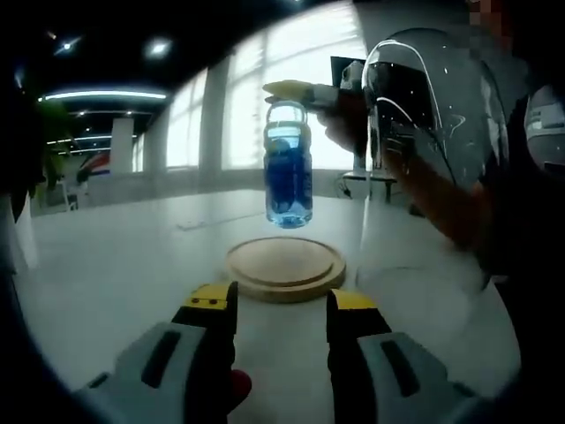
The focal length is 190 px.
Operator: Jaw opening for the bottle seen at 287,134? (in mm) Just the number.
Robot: 62
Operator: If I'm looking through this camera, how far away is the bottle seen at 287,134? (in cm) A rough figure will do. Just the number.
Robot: 23
